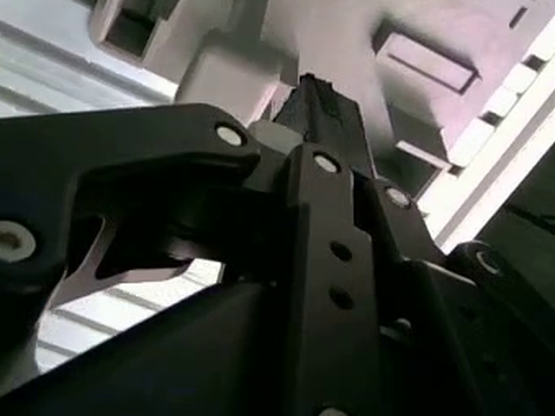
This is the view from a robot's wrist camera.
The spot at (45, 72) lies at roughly 37.2cm from the camera.
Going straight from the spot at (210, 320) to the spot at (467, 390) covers 3.3cm.
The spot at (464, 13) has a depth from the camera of 33.6cm.
